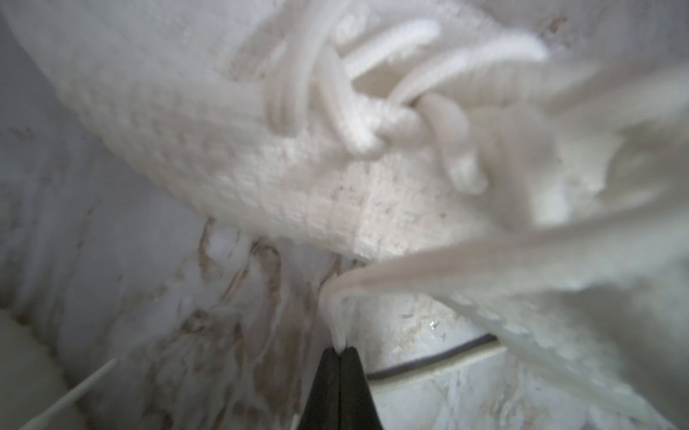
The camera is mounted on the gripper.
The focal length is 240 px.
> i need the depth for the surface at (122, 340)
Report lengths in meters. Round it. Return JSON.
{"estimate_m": 0.09}
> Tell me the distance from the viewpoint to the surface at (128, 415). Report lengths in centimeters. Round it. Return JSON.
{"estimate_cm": 9}
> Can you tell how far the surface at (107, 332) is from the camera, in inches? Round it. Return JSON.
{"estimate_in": 3}
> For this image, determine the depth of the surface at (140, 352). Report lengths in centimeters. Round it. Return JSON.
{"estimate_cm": 9}
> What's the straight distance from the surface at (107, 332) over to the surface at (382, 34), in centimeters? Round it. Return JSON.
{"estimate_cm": 13}
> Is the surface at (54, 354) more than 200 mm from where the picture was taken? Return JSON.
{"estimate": false}
